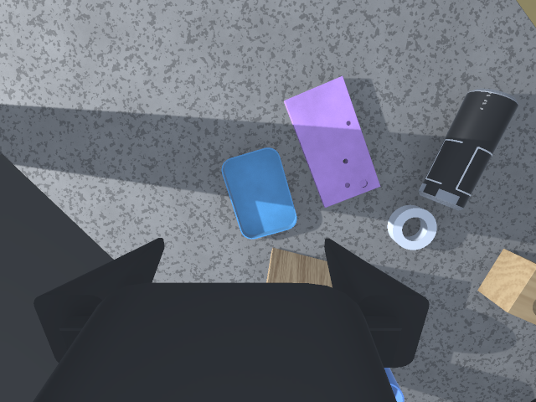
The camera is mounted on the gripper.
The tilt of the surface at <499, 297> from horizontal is 90 degrees.
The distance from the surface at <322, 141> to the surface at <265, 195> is 3.9 in.
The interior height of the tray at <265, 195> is 0.5 in.
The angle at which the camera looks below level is 79 degrees.
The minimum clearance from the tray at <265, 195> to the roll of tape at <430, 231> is 4.8 in.
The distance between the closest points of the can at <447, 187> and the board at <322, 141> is 1.8 in.
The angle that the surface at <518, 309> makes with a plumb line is 90 degrees.
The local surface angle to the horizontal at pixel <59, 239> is 90 degrees.
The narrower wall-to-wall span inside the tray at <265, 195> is 2.9 in.
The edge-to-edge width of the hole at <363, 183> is 0.4 in.
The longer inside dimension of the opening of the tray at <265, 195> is 4.2 in.
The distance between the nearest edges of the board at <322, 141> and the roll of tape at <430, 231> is 1.7 in.
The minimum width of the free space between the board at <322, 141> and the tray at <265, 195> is 1.2 in.
